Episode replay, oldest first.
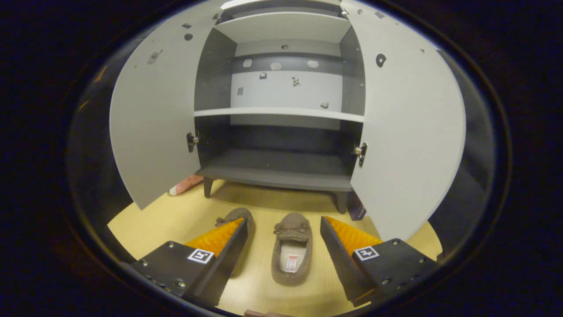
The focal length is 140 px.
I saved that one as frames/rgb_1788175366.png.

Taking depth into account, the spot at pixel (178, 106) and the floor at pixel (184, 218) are 14.6 inches apart.
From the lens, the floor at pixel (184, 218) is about 13.0 inches away.
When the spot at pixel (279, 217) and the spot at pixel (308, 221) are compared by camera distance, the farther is the spot at pixel (279, 217).
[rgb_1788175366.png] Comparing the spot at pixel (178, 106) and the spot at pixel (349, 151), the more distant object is the spot at pixel (349, 151).
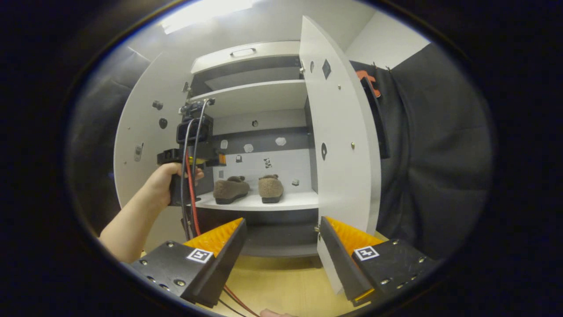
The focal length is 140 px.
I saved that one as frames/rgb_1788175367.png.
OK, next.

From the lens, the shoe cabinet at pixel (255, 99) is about 22.0 inches away.
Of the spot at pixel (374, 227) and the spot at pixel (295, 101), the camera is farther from the spot at pixel (295, 101).
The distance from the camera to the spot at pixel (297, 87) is 19.0 inches.
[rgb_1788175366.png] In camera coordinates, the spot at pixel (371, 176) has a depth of 10.2 inches.
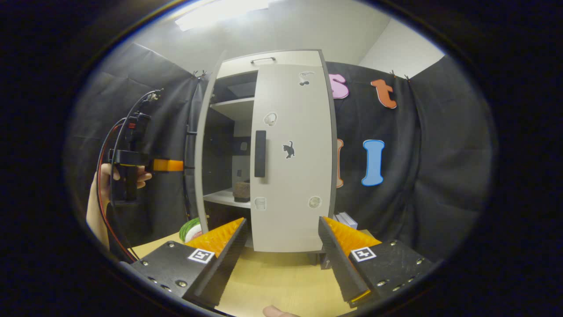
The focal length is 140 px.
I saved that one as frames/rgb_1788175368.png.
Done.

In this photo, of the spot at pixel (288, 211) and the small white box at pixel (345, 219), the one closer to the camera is the spot at pixel (288, 211).
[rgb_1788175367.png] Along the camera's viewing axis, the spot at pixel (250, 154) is 27.9 inches out.
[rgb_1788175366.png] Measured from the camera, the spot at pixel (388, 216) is 7.0 inches away.
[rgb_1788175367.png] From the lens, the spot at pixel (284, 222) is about 25.8 inches away.
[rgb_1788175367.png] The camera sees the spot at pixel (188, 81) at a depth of 16.5 inches.
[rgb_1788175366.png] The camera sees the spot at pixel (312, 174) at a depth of 16.0 inches.
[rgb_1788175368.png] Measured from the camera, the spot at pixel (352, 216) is 31.3 inches away.
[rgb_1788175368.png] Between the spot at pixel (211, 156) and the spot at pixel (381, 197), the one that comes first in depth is the spot at pixel (211, 156).
